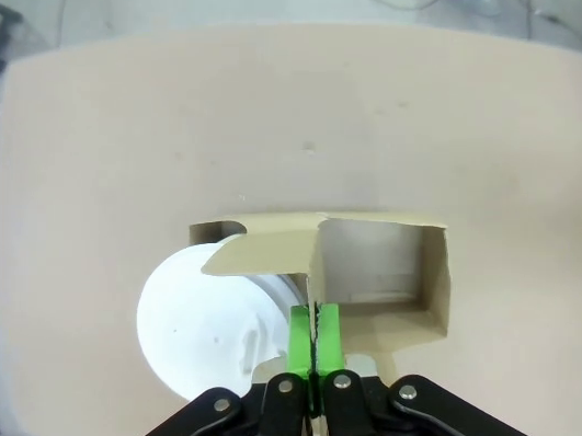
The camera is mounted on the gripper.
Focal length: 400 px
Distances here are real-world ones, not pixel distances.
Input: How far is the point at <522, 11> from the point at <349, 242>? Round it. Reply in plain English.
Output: Best guess: 1.46m.
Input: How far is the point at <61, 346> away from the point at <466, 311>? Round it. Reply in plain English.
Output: The distance is about 0.55m.
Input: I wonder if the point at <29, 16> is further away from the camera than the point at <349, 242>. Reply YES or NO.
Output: YES
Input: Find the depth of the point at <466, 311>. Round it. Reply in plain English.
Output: Somewhere near 0.45m.
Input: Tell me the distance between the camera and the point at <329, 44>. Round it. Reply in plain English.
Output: The camera is 0.46m from the point at <329, 44>.
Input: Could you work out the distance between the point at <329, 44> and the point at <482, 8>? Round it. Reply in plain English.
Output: That's roughly 1.23m.
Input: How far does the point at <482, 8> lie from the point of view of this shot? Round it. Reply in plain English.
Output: About 1.27m.
